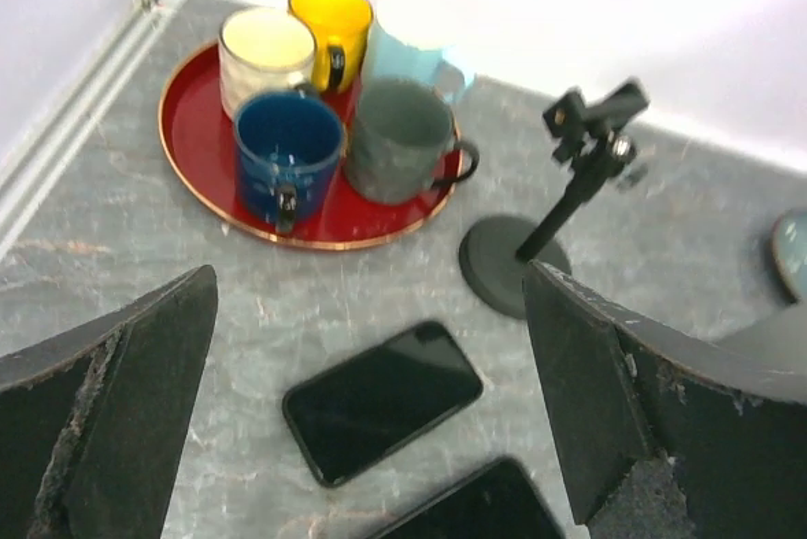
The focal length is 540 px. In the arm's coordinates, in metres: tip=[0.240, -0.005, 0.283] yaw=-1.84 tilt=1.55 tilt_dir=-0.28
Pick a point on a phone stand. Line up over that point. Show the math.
Phone stand: pixel (500, 243)
Where the gripper would land: (277, 486)
Error right in the image ≈ 0.184 m
Error up in the image ≈ 0.213 m
Image right, in the arm's axes = (cos(yaw), sin(yaw)) = (cos(-1.84), sin(-1.84)) = (-0.266, -0.964)
Image up, in the arm's axes = (-sin(yaw), cos(yaw)) = (0.964, -0.266)
Move = error right × image right + error up × image up = 0.184 × (-0.266, -0.964) + 0.213 × (0.964, -0.266) = (0.156, -0.234) m
Target = tip + move = (0.240, -0.005) + (0.156, -0.234) = (0.396, -0.239) m
Length of the move = √(0.156² + (-0.234)²) = 0.281 m
Already lined up (within 0.02 m)? 0.281 ≥ 0.02, so no
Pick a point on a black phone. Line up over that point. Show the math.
Black phone: pixel (382, 398)
Where the gripper would land: (277, 486)
Error right in the image ≈ 0.071 m
Error up in the image ≈ 0.062 m
Image right, in the arm's axes = (cos(yaw), sin(yaw)) = (cos(-1.84), sin(-1.84)) = (-0.266, -0.964)
Image up, in the arm's axes = (-sin(yaw), cos(yaw)) = (0.964, -0.266)
Move = error right × image right + error up × image up = 0.071 × (-0.266, -0.964) + 0.062 × (0.964, -0.266) = (0.041, -0.085) m
Target = tip + move = (0.240, -0.005) + (0.041, -0.085) = (0.281, -0.090) m
Length of the move = √(0.041² + (-0.085)²) = 0.094 m
Already lined up (within 0.02 m)? 0.094 ≥ 0.02, so no
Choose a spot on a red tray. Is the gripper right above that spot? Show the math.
Red tray: pixel (193, 121)
Where the gripper would land: (277, 486)
Error right in the image ≈ -0.118 m
Error up in the image ≈ 0.319 m
Image right, in the arm's axes = (cos(yaw), sin(yaw)) = (cos(-1.84), sin(-1.84)) = (-0.266, -0.964)
Image up, in the arm's axes = (-sin(yaw), cos(yaw)) = (0.964, -0.266)
Move = error right × image right + error up × image up = -0.118 × (-0.266, -0.964) + 0.319 × (0.964, -0.266) = (0.339, 0.029) m
Target = tip + move = (0.240, -0.005) + (0.339, 0.029) = (0.579, 0.024) m
Length of the move = √(0.339² + 0.029²) = 0.340 m
Lined up (within 0.02 m)? 0.340 ≥ 0.02, so no
